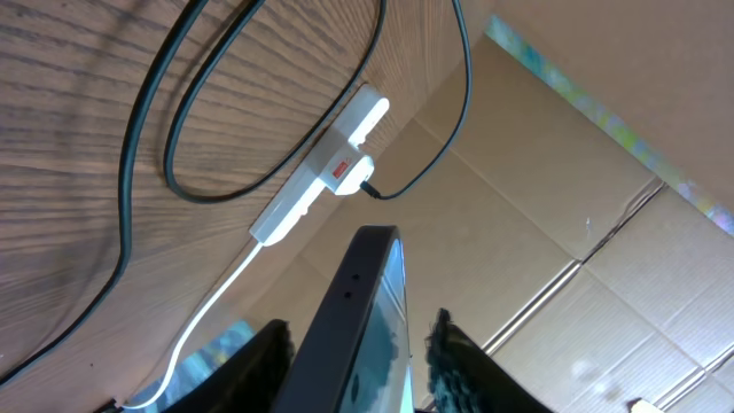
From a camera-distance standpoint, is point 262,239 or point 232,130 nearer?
point 232,130

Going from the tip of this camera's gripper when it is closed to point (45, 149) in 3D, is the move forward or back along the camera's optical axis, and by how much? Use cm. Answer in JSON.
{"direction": "forward", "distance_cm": 4.1}

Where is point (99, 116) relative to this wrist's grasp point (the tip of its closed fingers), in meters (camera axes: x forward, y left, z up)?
(0.049, 0.105, 0.069)

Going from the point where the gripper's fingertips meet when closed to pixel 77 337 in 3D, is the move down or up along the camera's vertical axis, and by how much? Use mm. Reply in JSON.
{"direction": "down", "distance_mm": 59}

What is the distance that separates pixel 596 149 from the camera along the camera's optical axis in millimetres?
697

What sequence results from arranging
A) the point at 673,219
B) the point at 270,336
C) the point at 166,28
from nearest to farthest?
the point at 270,336 < the point at 166,28 < the point at 673,219

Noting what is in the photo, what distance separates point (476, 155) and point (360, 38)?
0.501 m

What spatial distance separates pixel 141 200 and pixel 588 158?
2.427ft

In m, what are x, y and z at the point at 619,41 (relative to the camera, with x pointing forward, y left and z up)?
(0.480, -0.328, 0.216)

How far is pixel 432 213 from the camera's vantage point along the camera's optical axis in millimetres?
760

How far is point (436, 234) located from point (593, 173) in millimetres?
317

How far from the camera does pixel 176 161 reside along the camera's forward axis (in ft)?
0.681

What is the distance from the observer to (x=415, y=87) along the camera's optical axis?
0.569 metres

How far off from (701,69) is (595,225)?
344 mm

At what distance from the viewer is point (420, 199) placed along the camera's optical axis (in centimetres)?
76.2

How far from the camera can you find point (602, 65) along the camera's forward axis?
0.545 meters

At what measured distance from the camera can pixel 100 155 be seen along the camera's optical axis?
15.9cm

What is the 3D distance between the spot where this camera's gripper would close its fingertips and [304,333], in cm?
79.1

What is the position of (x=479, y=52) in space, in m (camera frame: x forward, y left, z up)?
(0.722, -0.217, 0.302)

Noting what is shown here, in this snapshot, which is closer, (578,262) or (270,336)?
(270,336)

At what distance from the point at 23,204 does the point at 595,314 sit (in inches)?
33.08

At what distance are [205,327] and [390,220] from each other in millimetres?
392

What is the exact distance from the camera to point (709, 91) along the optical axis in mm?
442

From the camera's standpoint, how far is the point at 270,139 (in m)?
0.286

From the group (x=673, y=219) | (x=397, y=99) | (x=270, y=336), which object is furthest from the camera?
(x=673, y=219)

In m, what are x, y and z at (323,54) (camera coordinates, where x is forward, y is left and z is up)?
(0.257, 0.031, 0.106)

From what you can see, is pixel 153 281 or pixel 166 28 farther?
pixel 153 281
